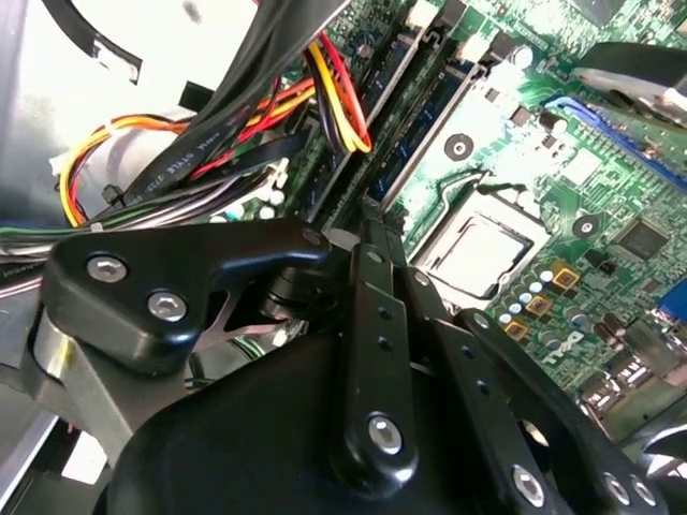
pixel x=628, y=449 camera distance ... 19.4 centimetres.
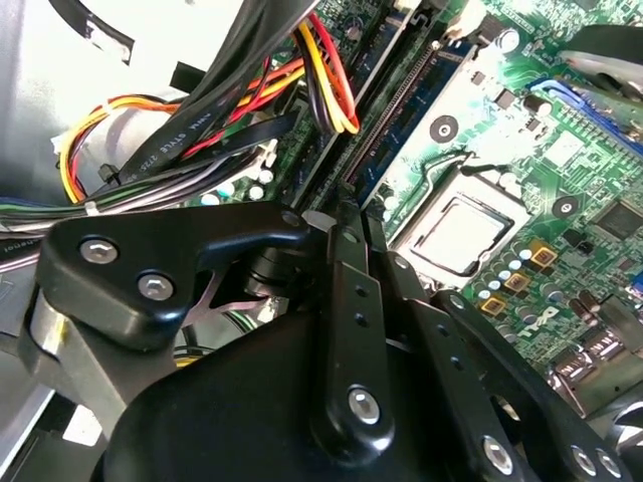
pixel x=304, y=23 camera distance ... 9.3 centimetres.
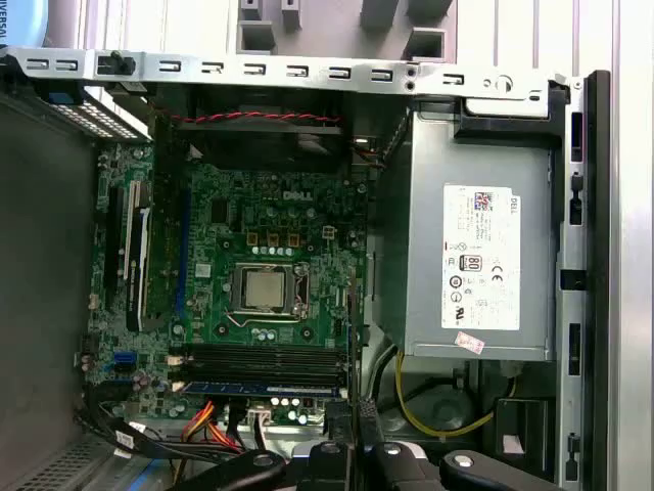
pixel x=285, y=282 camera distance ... 35.3 centimetres.
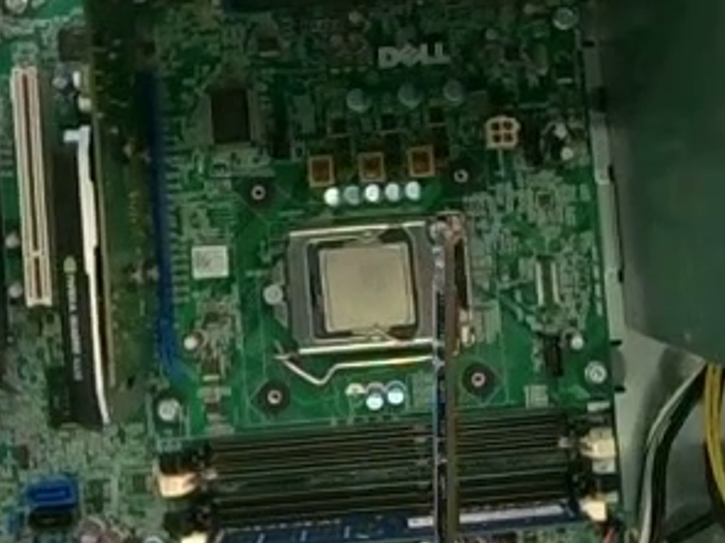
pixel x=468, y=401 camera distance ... 36.2 centimetres.
